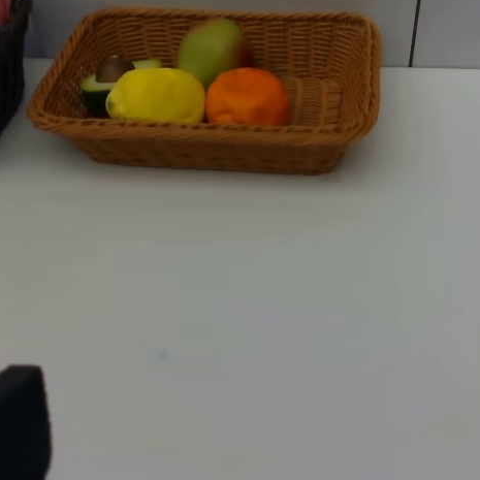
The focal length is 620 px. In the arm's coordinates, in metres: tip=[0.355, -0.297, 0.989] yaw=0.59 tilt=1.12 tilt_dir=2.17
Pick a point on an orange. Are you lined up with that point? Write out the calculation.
Orange: at (248, 95)
Where the gripper would land if it went straight down: below the image
Offset right in the image ≈ -0.031 m
Offset up in the image ≈ 0.388 m
Image right, in the arm's axes = (cos(yaw), sin(yaw)) = (cos(0.59), sin(0.59)) = (0.831, 0.556)
Image up, in the arm's axes = (-sin(yaw), cos(yaw)) = (-0.556, 0.831)
Move = offset right * image right + offset up * image up = -0.031 * (0.831, 0.556) + 0.388 * (-0.556, 0.831) = (-0.241, 0.305) m
Target = tip + move = (0.355, -0.297) + (-0.241, 0.305) = (0.114, 0.008) m
Length of the move = sqrt((-0.241)^2 + 0.305^2) = 0.389 m
Lined up (within 0.02 m)? 0.389 >= 0.02, so no
